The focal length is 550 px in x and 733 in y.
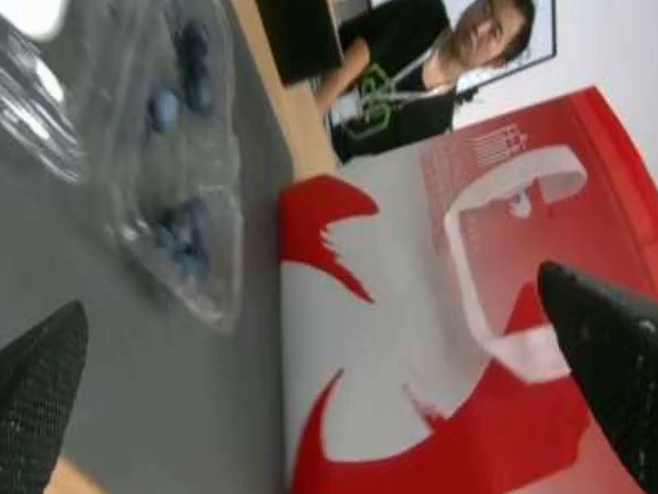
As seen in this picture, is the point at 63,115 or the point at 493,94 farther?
the point at 493,94

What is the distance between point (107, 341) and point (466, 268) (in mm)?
251

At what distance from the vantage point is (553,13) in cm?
280.7

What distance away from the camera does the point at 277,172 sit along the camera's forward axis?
55.6 centimetres

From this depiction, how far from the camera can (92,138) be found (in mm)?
245

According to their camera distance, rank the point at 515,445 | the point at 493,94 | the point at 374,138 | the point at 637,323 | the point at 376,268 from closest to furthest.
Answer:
the point at 637,323
the point at 515,445
the point at 376,268
the point at 374,138
the point at 493,94

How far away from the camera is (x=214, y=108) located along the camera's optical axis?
360mm

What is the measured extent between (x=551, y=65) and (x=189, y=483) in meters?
3.037

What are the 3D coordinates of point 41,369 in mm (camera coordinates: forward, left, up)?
(92, 51, -16)

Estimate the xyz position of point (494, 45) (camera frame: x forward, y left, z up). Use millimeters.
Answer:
(1922, -551, 511)

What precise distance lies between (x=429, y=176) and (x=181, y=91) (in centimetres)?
23.5

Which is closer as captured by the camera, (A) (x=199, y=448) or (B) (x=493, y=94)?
(A) (x=199, y=448)

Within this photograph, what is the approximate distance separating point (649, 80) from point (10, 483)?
3.431 meters

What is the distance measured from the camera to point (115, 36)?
0.278 metres

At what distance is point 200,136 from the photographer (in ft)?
1.101

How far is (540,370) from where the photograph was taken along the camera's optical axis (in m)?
0.349

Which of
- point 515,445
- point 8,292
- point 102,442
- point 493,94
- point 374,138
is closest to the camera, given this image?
point 8,292

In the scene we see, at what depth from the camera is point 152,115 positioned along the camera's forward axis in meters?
0.295

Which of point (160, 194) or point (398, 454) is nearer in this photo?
point (160, 194)

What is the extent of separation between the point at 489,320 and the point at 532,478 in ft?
0.254

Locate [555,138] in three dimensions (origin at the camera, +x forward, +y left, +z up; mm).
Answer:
(457, -178, 64)

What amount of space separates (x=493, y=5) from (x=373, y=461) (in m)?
1.758

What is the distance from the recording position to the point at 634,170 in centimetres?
40.9
